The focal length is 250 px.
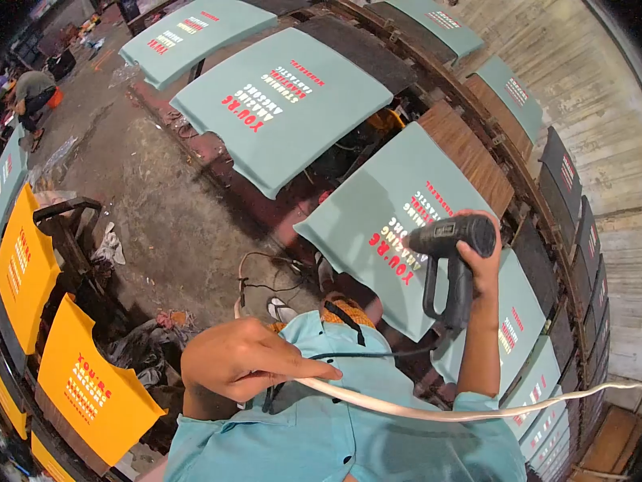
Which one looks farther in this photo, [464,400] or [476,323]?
[476,323]

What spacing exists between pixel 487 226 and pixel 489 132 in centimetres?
57.7

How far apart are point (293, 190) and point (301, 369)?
53.25 inches

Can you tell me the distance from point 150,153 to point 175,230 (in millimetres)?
621

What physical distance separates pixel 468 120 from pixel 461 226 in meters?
0.606

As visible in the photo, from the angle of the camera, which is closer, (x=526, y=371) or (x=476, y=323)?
(x=476, y=323)

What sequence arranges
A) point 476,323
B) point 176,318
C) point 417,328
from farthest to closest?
point 176,318 > point 417,328 > point 476,323

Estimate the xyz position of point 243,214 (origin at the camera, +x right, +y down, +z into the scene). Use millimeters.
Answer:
(-450, -157, 1396)

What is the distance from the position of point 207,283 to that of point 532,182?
1.680 meters

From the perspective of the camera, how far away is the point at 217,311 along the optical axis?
131.9 centimetres

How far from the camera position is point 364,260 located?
20.81 inches

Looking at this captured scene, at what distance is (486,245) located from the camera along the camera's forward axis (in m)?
0.310

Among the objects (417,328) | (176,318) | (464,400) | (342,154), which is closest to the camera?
(464,400)

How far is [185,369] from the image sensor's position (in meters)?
0.194

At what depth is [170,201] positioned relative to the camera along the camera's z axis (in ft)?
4.331

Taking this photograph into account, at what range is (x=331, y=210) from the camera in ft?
1.745

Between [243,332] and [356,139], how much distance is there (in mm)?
963

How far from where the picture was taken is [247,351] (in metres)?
0.166

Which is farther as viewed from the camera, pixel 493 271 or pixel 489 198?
pixel 489 198

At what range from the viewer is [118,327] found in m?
0.873

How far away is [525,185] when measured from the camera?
25.83 inches

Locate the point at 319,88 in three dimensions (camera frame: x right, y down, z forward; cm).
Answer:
(-0.4, -39.3, 55.0)

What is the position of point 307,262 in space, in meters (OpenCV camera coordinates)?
(-0.074, 0.120, 1.386)
